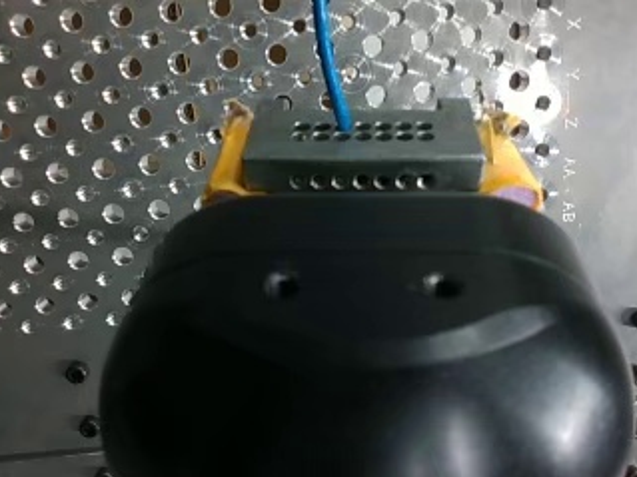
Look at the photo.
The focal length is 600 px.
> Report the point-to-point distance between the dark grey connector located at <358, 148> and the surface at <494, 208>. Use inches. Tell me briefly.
Approximately 1.5 in.
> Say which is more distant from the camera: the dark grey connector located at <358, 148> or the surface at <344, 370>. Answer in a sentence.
That would be the dark grey connector located at <358, 148>.
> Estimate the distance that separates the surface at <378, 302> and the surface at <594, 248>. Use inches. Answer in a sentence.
I get 9.2 in.
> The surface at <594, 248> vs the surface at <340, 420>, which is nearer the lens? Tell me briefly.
Closer: the surface at <340, 420>
